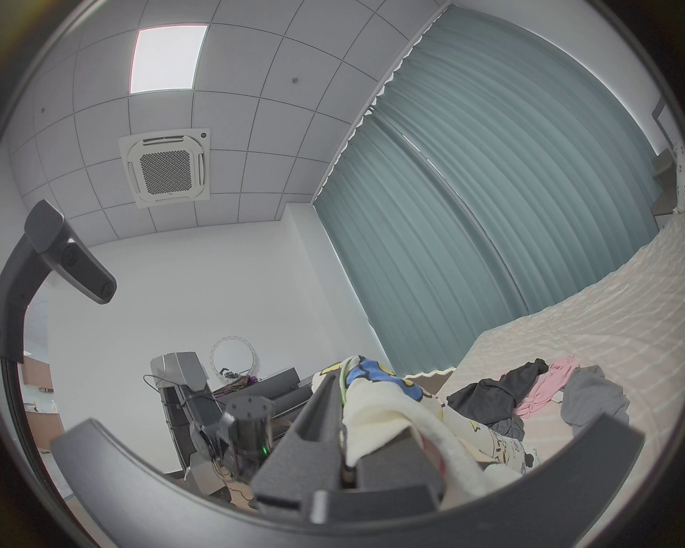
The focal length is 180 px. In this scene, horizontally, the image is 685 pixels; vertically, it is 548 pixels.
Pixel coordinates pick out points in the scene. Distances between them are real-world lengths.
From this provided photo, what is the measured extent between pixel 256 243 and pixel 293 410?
2.174m

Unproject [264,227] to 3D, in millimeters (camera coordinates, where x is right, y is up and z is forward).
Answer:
(-1227, 745, 2727)

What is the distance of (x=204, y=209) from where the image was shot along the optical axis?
78.39 inches

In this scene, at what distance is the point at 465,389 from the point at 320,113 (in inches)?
97.13

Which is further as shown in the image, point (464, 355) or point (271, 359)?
point (271, 359)

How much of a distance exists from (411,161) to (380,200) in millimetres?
518

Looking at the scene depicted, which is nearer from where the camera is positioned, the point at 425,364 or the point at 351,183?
the point at 425,364

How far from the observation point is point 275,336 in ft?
6.801

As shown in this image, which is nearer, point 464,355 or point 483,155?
point 483,155

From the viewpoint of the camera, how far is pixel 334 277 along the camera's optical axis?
2433 mm

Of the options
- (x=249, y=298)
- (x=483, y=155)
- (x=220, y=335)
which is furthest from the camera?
(x=249, y=298)

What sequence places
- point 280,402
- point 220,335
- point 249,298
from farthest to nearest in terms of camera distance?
point 249,298, point 220,335, point 280,402

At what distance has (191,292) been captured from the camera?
1789 millimetres

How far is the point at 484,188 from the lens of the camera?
3.601 ft

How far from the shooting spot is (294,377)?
1649mm

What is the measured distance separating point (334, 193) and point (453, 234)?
171.0 cm

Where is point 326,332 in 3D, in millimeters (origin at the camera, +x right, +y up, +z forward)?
(-212, -755, 2349)

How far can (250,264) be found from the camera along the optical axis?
2.338 meters

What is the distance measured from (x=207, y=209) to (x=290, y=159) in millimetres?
1268

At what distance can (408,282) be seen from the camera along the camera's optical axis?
185.0cm

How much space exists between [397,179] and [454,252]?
894 mm

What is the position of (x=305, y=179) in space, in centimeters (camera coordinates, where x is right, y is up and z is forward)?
(-51.6, 134.2, 240.5)

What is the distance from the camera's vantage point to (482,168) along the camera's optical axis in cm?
106.7
